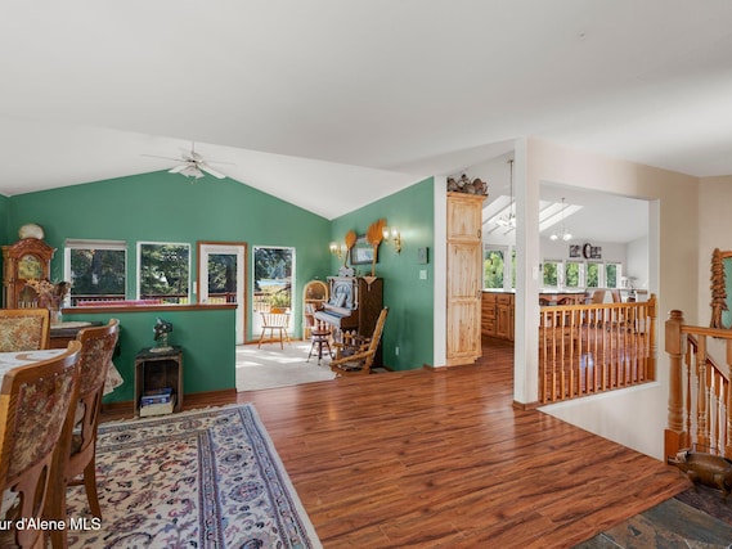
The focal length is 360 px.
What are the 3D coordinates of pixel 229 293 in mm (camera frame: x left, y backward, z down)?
(2814, -7550, 402)

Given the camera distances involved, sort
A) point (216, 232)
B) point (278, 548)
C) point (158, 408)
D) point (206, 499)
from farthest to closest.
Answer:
1. point (216, 232)
2. point (158, 408)
3. point (206, 499)
4. point (278, 548)

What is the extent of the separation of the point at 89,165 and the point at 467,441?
6.60 metres

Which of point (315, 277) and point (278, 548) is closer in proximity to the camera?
point (278, 548)

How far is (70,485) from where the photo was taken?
1.99 metres

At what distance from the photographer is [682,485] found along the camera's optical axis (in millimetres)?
2013

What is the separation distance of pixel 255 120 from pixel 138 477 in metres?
2.62

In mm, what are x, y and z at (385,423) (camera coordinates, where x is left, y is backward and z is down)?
(-162, -2931, 1223)

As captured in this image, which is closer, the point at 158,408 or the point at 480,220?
the point at 158,408

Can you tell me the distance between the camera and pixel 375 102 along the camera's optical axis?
2.59 metres

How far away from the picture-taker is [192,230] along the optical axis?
7.22 m

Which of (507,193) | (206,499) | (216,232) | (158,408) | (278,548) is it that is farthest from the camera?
(216,232)

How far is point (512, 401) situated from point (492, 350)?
8.55ft

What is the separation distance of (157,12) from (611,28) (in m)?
2.23

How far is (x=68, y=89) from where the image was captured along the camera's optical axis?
250cm

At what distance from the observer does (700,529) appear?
1675mm

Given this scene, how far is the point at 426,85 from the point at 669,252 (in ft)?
12.7

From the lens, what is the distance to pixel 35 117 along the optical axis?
293 centimetres

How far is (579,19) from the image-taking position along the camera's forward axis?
1703 mm

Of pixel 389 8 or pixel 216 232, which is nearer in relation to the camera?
pixel 389 8

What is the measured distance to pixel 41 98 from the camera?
2625 millimetres

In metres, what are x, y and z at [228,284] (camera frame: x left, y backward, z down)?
(2.84, -7.55, 0.22)

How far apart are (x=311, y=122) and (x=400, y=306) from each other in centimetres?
313
